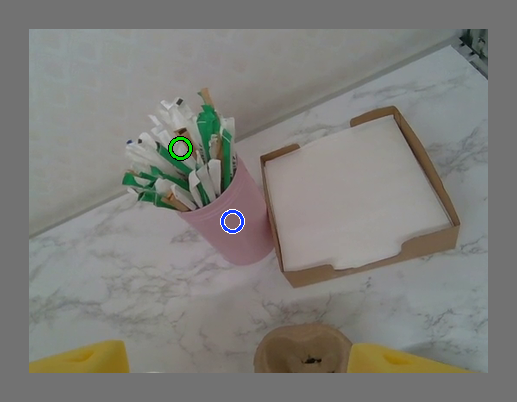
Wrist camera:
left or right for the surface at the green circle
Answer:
Left.
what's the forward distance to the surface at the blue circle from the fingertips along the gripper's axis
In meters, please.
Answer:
Around 0.32 m.
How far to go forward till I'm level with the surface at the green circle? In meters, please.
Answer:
Around 0.29 m.
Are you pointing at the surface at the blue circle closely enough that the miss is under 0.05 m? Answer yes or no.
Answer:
No.
